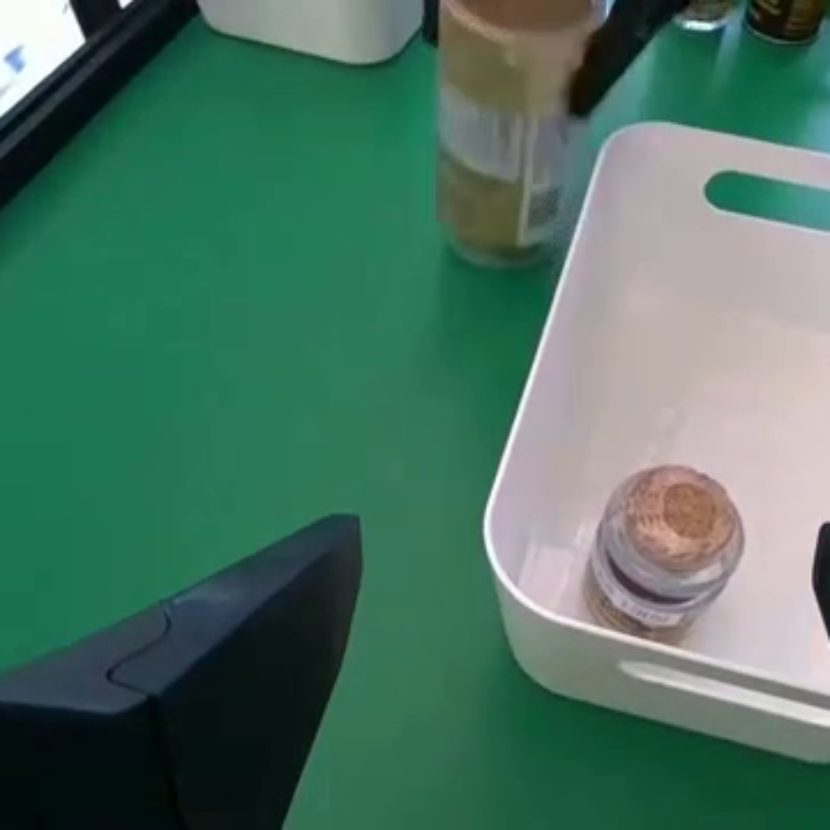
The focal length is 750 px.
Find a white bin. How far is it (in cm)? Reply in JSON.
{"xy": [752, 358], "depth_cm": 31.5}
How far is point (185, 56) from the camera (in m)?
0.427
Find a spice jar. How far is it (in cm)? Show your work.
Location: (669, 533)
Edge pixels: (599, 534), (735, 570)
Size in the image = √((735 - 599)² + (570 - 534)²) = 141 px
Actual size ≈ 3.9 cm
Distance = focal length · actual size / size in the image = 750 · 3.9 / 141 = 20.7 cm
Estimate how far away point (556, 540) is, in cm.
26.5
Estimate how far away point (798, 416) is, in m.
0.301
